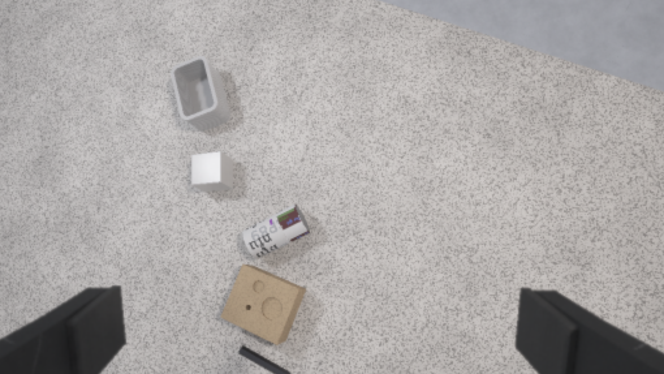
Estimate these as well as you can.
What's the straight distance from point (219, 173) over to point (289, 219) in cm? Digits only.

9.1

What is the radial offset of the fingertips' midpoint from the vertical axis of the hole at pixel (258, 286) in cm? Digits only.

11.8

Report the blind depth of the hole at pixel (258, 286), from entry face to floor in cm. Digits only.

0.3

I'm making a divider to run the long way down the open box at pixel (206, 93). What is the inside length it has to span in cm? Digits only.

6.1

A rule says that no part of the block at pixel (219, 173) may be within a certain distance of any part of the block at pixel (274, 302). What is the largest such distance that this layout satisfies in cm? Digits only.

8.7

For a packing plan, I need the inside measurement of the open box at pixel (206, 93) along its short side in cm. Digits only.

3.7

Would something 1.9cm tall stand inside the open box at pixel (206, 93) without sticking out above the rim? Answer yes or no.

Yes

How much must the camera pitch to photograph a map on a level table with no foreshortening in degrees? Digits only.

16

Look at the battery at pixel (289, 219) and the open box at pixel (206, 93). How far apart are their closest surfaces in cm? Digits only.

12.9

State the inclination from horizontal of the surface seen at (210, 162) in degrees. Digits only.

0

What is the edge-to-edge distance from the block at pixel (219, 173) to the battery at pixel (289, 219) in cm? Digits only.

5.2

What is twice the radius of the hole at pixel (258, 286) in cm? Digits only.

1.2

